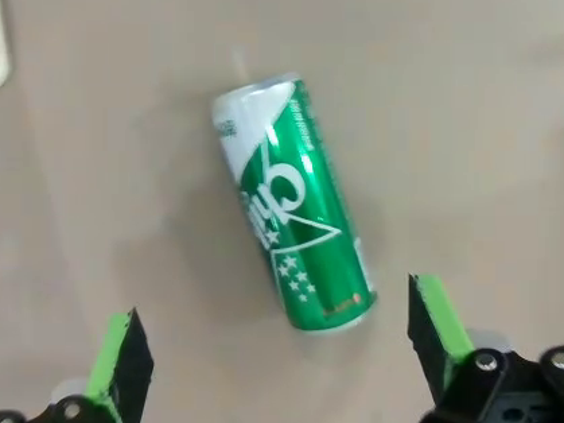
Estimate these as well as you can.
Prompt: what depth is the green can at
(Unit: centimeters)
Response: 23.8 centimeters

Prompt: the green can how wide
(Unit: centimeters)
Response: 4.8 centimeters

Prompt: Please, the length of the green can? (Unit: centimeters)
Response: 13.5 centimeters

